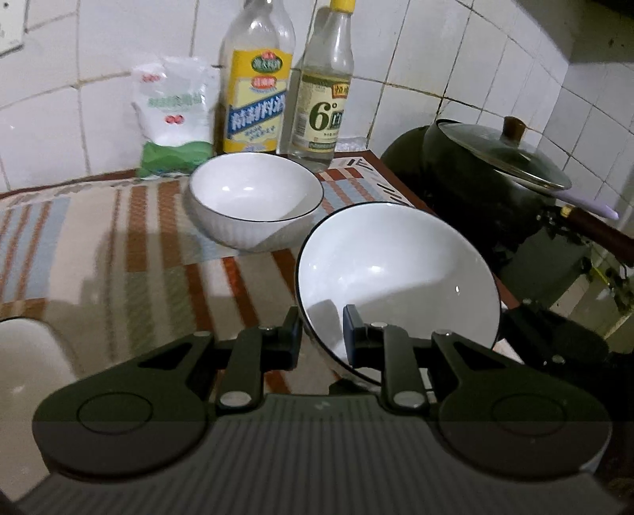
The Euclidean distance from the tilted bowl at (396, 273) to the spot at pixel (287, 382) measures 107 millimeters.
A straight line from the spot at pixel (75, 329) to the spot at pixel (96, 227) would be 122 millimeters long.
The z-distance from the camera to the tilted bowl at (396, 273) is 204 millimeters.
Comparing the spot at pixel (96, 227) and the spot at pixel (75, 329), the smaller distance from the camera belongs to the spot at pixel (75, 329).
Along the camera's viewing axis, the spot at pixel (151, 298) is 207 millimeters out.
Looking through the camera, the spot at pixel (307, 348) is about 209 millimeters away.
